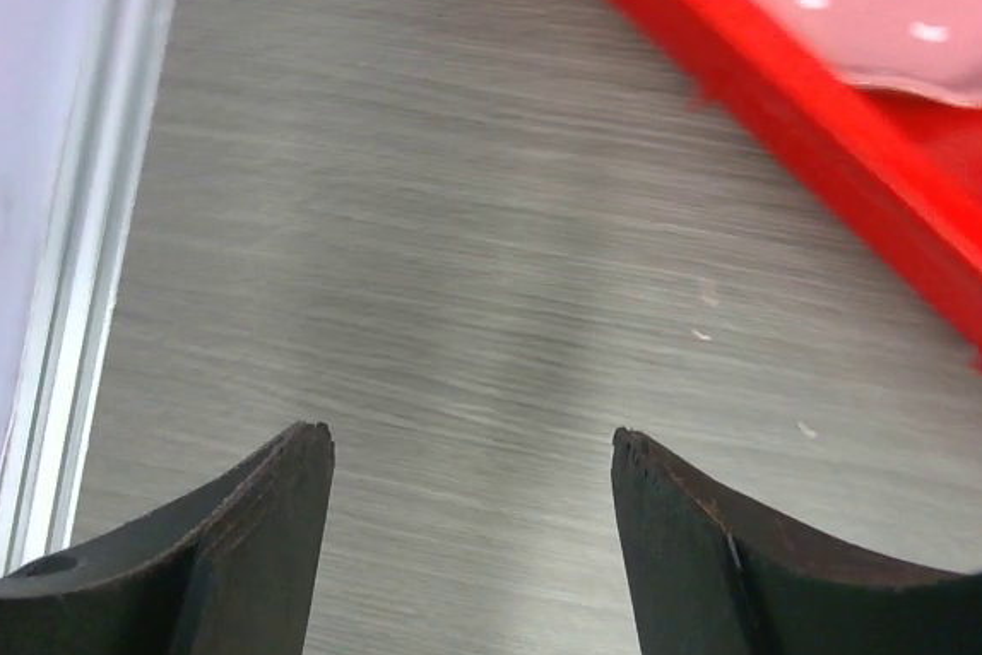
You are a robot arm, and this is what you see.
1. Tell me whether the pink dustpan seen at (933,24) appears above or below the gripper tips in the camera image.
above
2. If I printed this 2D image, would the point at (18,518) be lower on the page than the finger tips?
yes
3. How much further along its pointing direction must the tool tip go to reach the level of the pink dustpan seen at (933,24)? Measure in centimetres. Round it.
17 cm
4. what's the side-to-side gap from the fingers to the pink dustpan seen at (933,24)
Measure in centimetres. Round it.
right: 17 cm
